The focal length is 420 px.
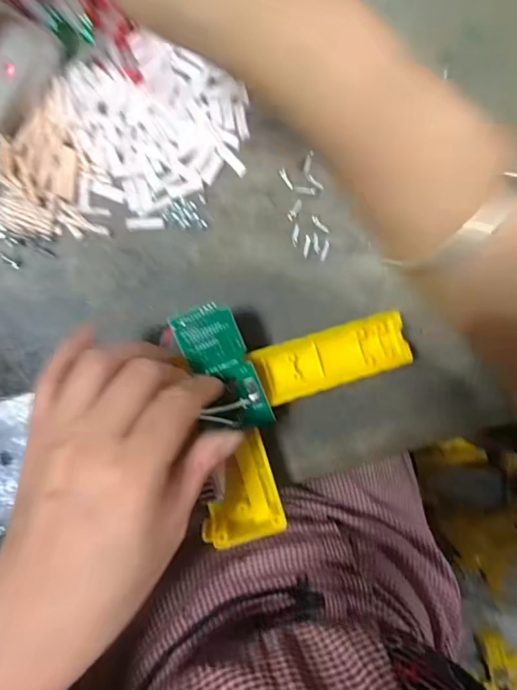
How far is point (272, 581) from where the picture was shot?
0.364 metres

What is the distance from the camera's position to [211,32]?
5.62 inches

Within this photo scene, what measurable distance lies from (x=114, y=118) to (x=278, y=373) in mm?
189

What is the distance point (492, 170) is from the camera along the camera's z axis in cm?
15.6

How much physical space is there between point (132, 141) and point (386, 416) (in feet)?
0.791

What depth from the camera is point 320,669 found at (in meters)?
0.232

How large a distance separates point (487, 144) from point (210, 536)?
23.3 cm

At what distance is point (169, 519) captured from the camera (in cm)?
17.4

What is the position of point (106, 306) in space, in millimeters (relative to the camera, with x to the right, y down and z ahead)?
(-97, -25, 262)

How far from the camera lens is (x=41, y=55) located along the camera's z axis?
9.21 inches

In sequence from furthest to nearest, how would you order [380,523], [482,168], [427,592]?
[380,523], [427,592], [482,168]

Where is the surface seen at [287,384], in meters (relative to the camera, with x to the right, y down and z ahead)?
(0.017, 0.024, 0.259)

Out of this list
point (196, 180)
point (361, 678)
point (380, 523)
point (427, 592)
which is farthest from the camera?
point (380, 523)

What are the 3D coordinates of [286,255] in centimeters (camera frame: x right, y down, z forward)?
(1.8, -5.9, 27.5)

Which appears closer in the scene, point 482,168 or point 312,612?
point 482,168

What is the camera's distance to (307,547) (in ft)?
1.259

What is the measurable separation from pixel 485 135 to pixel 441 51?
0.183 metres

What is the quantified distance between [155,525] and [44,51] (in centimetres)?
26.3

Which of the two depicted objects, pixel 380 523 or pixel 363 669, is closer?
pixel 363 669

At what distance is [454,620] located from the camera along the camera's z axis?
412 millimetres

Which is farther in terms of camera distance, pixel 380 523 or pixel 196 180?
pixel 380 523

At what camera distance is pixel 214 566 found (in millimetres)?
377

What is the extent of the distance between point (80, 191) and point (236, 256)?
0.349 ft
